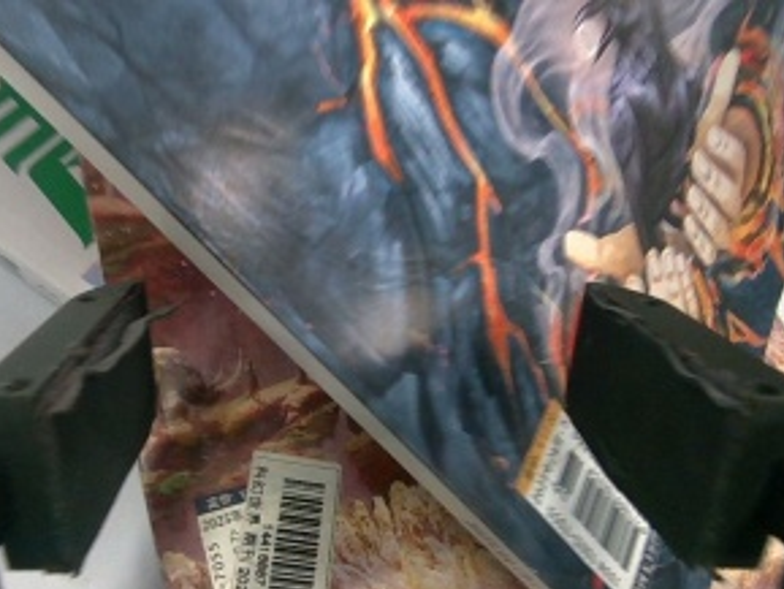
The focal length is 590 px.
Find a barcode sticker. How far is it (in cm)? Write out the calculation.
Position in the image: (291, 495)
Edges: (241, 550), (330, 558)
Span in pixels = √((330 − 241)² + (558 − 550)²) = 89 px
Real span ≈ 1.9 cm
Depth = focal length × real span / span in pixels = 590 × 1.9 / 89 = 12.6 cm
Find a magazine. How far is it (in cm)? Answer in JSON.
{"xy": [408, 164], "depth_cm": 10.2}
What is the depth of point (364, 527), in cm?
12.7
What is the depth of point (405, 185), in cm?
10.1
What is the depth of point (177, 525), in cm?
12.0
